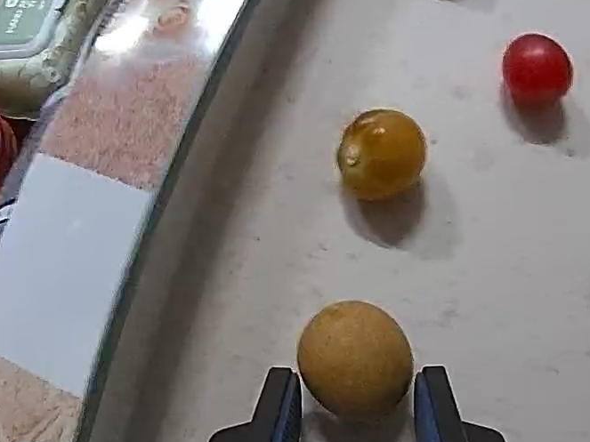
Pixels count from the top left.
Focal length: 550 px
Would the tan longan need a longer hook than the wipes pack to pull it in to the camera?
no

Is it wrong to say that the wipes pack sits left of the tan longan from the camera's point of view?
no

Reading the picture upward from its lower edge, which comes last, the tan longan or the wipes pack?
the wipes pack

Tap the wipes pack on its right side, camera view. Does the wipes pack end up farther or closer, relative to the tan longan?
farther

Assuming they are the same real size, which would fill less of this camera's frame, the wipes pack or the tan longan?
the wipes pack

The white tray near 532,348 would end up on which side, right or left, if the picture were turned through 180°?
left

